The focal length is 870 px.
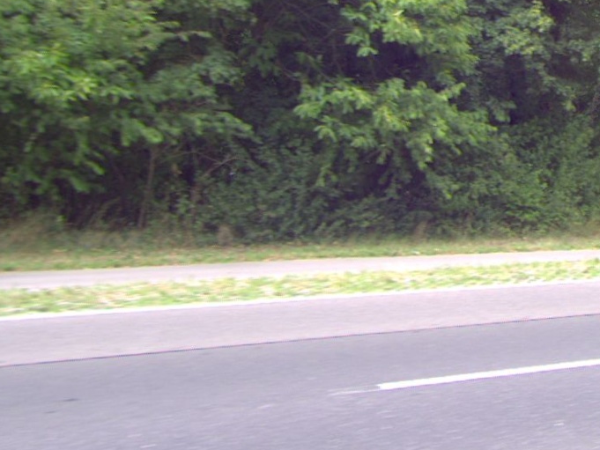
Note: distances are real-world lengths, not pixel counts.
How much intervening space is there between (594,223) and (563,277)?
8500 mm

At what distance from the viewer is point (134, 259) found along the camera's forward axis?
12.0m

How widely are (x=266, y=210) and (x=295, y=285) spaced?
19.3ft

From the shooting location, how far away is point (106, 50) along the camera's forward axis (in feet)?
44.4

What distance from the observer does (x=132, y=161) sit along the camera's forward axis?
1520 centimetres

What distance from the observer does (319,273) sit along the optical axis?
384 inches

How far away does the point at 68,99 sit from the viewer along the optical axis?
12.6 meters

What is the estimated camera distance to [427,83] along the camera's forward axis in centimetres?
1577

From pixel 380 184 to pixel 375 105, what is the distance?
3.00 metres

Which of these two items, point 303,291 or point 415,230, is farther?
point 415,230

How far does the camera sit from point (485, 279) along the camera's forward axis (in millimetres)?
9167

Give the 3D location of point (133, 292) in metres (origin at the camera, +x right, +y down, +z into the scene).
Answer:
(-1.51, 0.59, 8.55)

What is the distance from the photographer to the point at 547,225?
16.2m

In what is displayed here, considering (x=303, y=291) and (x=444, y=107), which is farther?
(x=444, y=107)

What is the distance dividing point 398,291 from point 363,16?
6864mm

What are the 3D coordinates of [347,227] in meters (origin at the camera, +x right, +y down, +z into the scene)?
(0.85, 0.05, 15.00)

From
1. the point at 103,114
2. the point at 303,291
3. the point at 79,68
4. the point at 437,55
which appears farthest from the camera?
the point at 437,55

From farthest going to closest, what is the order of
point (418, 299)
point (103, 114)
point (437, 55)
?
point (437, 55) > point (103, 114) > point (418, 299)

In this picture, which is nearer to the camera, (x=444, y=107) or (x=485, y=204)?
(x=444, y=107)

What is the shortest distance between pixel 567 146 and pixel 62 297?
11025 mm

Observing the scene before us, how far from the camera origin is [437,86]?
15.8 metres

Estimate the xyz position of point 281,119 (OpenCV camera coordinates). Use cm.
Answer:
(-27, -172, 1481)

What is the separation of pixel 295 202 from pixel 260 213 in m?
0.65
